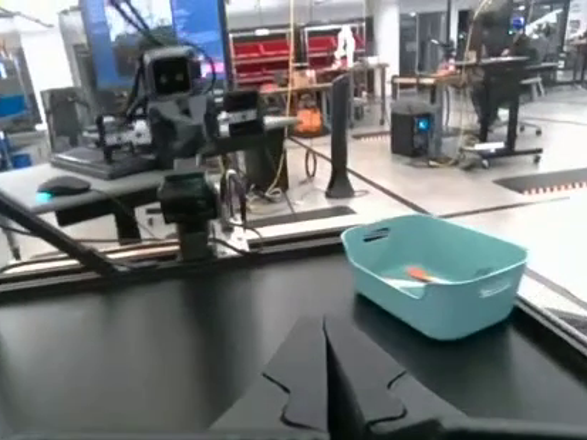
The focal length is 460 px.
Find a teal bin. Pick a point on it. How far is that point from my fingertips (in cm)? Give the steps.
Where the fingertips would meet: at (315, 337), depth ≈ 10.9 cm
Teal bin: at (451, 301), depth ≈ 47.3 cm
Forward = object depth - fingertip depth = 47.3 - 10.9 = 36.4 cm
Right of the fingertips ≈ 17.5 cm
Down from the fingertips ≈ 2.5 cm
Distance = √(forward² + right² + down²) = √(36.4² + 17.5² + 2.5²) = 40.5 cm
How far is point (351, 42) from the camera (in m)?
4.242
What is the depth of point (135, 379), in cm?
49.6
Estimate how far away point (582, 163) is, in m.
4.104
